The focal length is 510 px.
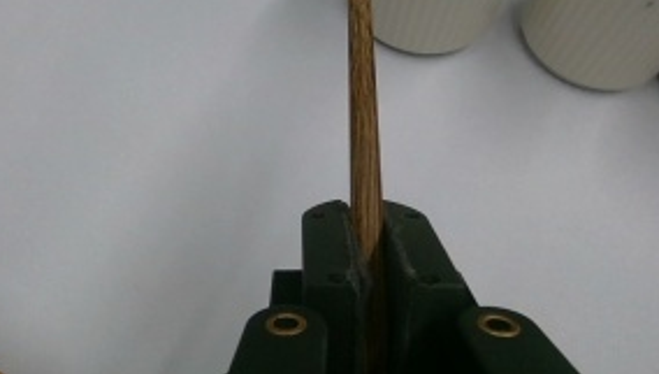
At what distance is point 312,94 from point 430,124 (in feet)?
0.212

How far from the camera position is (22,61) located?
26.5 cm

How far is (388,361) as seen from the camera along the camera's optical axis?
8.4 centimetres

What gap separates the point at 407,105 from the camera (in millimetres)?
273

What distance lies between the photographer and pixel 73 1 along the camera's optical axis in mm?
287

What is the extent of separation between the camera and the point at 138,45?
0.277 metres

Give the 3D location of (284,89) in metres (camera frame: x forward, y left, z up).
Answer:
(0.271, 0.024, 0.052)

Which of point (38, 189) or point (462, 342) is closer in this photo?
point (462, 342)

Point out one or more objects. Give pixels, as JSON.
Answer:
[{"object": "stick", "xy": [360, 70]}]

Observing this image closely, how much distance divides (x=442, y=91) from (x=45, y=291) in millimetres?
219

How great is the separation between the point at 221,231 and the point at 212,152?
4.3cm

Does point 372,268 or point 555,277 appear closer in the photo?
point 372,268

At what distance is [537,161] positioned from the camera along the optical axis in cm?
26.5

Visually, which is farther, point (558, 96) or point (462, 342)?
point (558, 96)

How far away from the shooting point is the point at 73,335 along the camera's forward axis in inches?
8.03

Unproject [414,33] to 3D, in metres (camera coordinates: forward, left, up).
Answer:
(0.273, -0.045, 0.081)

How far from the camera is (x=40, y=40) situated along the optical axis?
0.894 feet

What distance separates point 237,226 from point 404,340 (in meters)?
0.165
